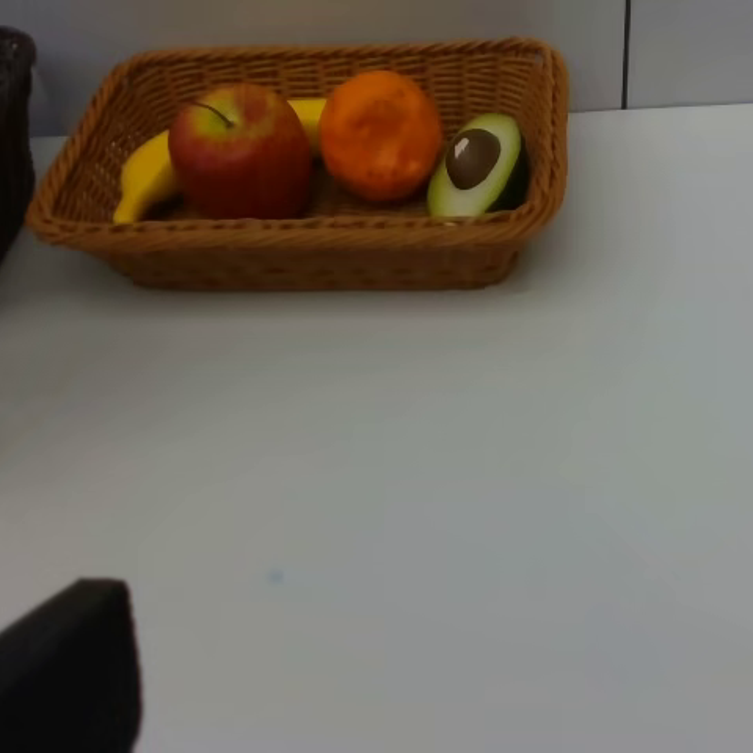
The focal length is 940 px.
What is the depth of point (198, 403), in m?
0.507
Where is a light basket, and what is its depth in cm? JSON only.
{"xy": [314, 256], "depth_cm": 51.6}
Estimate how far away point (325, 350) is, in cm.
52.6
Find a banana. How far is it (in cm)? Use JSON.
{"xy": [141, 176], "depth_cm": 55.7}
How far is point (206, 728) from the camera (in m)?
0.387
